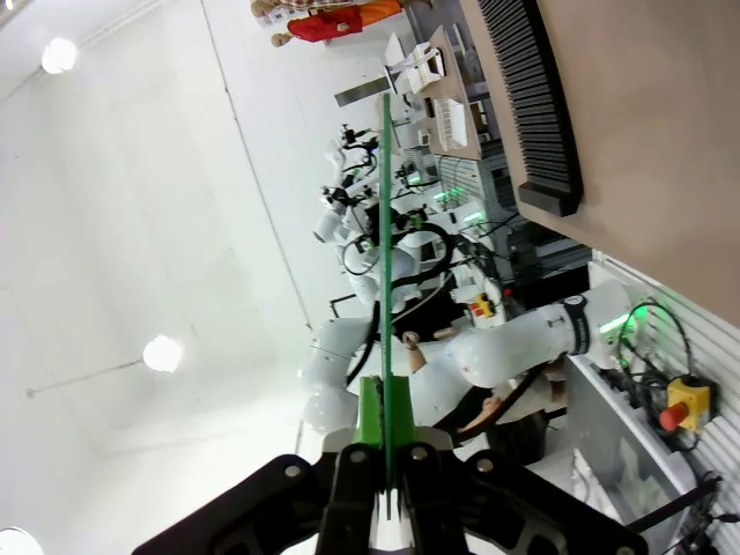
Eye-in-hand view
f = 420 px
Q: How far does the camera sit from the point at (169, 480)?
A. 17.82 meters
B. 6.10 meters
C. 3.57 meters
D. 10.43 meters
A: C
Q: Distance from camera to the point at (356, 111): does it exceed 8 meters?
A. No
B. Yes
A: A
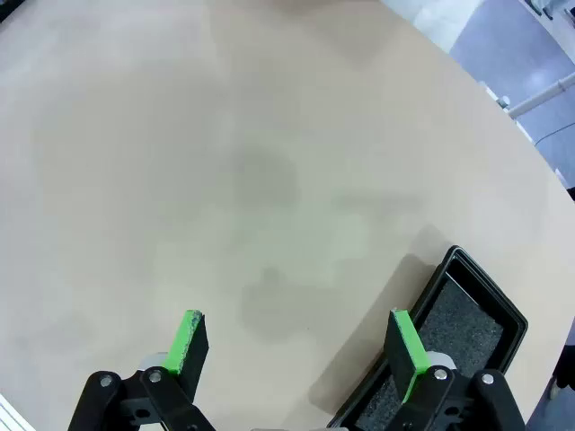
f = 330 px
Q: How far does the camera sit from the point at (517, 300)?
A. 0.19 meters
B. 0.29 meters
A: B
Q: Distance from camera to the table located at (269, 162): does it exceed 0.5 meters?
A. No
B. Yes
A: A
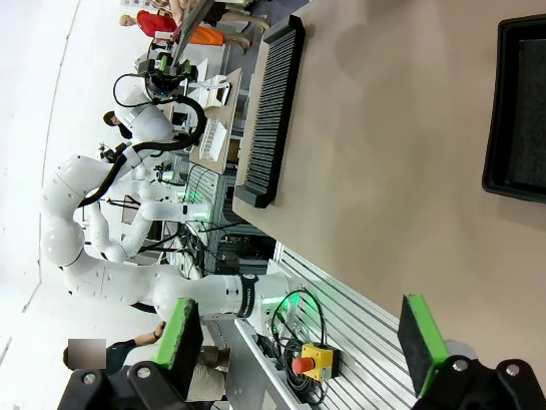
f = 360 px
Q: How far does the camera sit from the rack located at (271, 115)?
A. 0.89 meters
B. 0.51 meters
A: A
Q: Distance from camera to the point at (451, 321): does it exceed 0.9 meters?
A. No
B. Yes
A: A
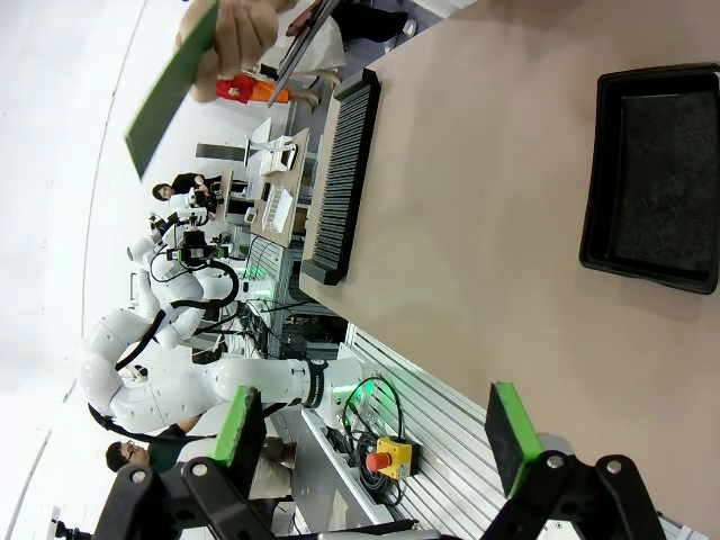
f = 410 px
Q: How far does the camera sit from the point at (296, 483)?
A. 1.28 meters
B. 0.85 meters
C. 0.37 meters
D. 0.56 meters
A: A
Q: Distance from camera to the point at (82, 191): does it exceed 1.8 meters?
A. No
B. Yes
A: B
